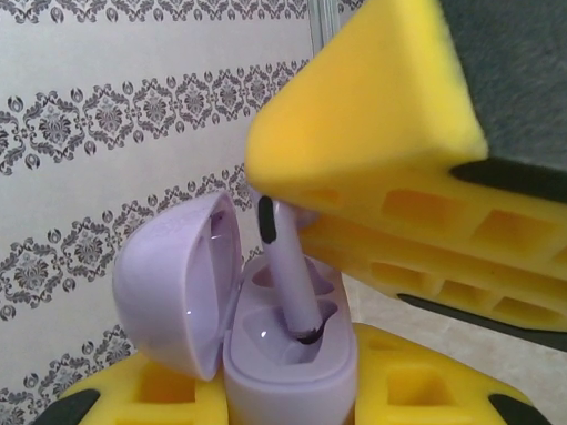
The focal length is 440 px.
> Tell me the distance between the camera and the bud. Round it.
About 7 cm.
